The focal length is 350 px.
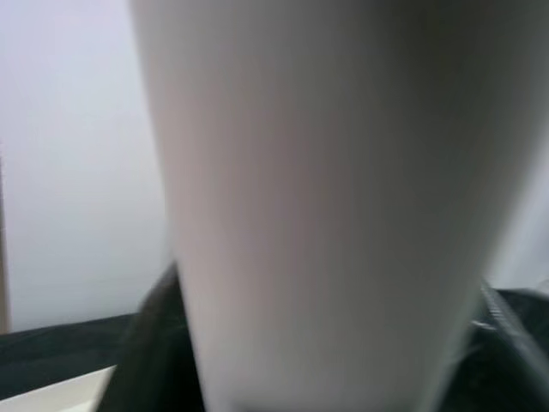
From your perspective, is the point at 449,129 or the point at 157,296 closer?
the point at 449,129

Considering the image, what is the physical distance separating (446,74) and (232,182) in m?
0.033

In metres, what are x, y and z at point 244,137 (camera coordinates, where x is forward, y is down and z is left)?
(0.053, -0.010, 0.005)

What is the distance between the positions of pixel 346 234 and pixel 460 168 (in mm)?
18

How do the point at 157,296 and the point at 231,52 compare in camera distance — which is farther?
the point at 157,296

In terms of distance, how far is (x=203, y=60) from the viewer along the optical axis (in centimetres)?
4.9

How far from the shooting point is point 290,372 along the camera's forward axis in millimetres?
62

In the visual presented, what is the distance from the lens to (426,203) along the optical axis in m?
0.050

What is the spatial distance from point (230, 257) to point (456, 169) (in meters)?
0.038

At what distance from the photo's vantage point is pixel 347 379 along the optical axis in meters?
0.061

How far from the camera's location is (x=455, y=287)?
0.056 metres

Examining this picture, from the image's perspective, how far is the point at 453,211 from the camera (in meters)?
0.051

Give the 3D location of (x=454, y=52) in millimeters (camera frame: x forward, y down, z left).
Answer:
(43, -19, -22)

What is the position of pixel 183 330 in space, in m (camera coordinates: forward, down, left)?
(0.067, 0.024, 0.018)

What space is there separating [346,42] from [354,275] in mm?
33

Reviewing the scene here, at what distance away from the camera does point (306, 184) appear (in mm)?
50

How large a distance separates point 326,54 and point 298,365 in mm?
50

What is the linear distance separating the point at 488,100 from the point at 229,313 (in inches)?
2.06

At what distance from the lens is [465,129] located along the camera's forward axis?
0.154ft

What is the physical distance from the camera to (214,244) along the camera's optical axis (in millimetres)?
61
